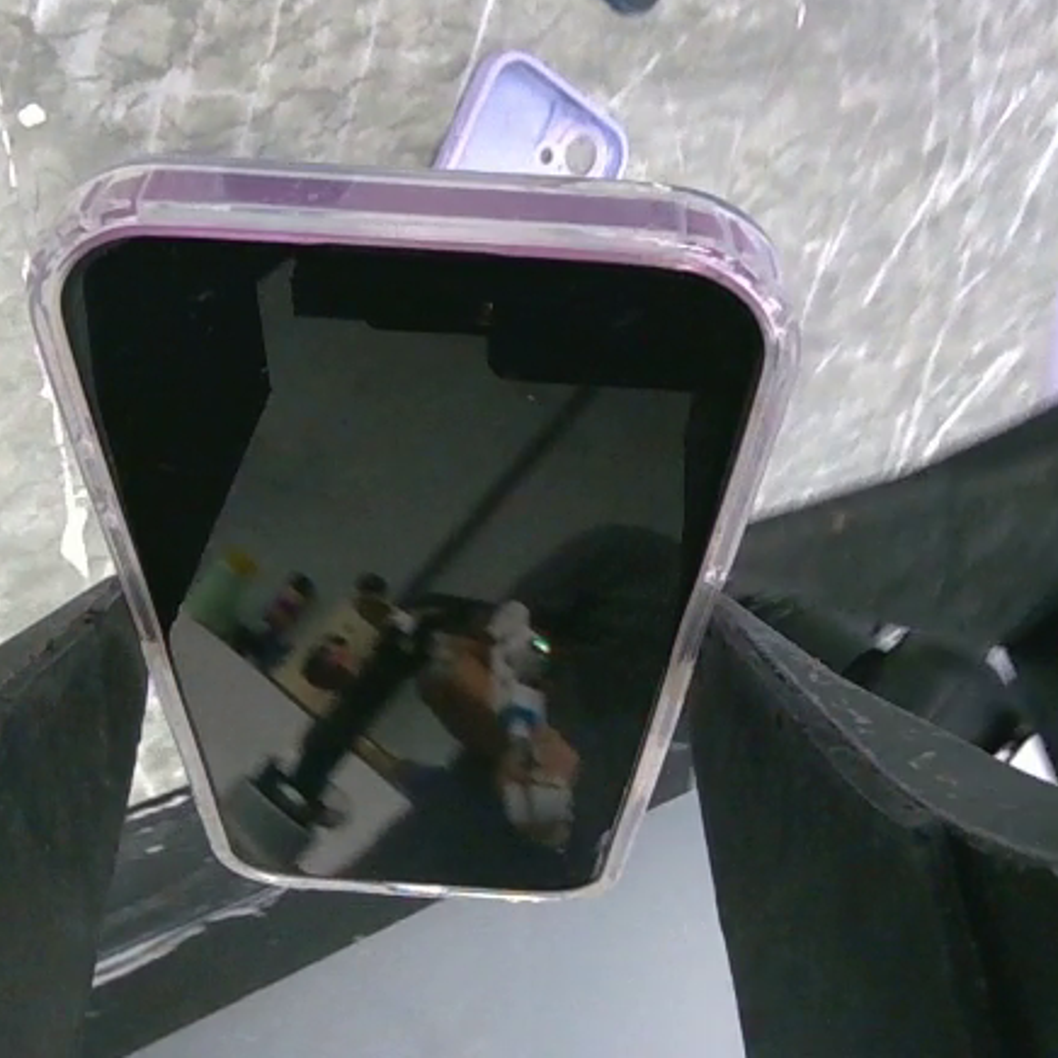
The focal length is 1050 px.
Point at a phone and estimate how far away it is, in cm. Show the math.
Pixel: (416, 549)
Edges: (99, 518), (736, 548)
Span in pixels = sqrt((736 - 99)**2 + (548 - 518)**2) = 638 px
Physical span ~ 7.2 cm
Distance = focal length * physical span / span in pixels = 1050 * 7.2 / 638 = 11.8 cm
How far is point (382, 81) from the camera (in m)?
0.36
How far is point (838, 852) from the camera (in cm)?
8.7
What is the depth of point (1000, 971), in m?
0.06
